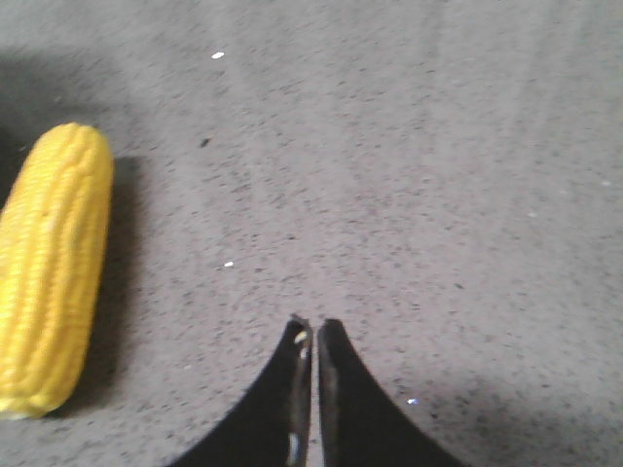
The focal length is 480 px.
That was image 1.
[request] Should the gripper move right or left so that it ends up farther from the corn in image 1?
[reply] right
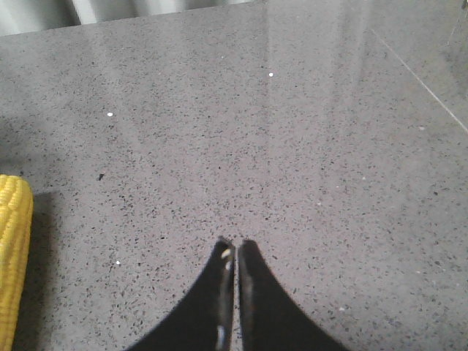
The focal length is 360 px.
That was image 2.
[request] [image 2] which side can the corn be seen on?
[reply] left
